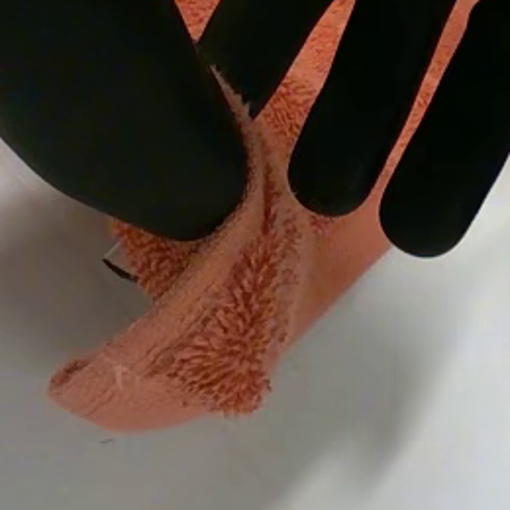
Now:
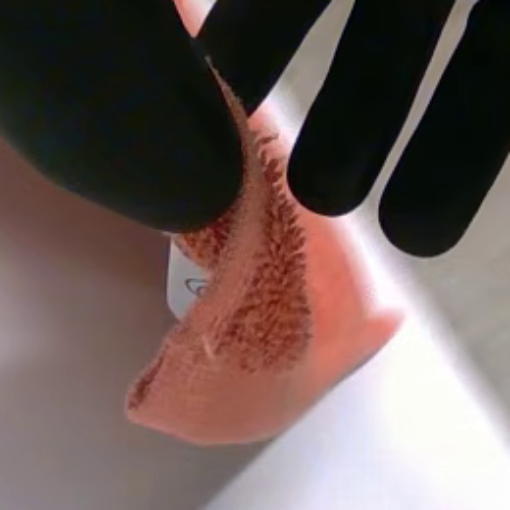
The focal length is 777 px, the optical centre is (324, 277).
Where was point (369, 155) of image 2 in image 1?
on the gripper
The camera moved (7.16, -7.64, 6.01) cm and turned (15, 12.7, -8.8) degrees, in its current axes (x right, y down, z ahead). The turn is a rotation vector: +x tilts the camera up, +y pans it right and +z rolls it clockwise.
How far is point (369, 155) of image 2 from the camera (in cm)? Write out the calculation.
Match in image 1: it moves with the camera, so can't triangulate
Depth by eye ≈ 13.2 cm
